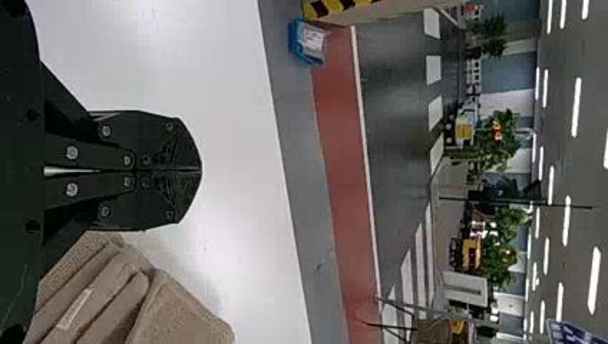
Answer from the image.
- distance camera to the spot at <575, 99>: 670 centimeters.
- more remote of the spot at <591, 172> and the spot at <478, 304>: The spot at <478, 304>.
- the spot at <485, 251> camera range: 982 centimeters.
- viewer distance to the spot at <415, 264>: 523 centimeters.
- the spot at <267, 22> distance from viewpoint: 176 centimeters.
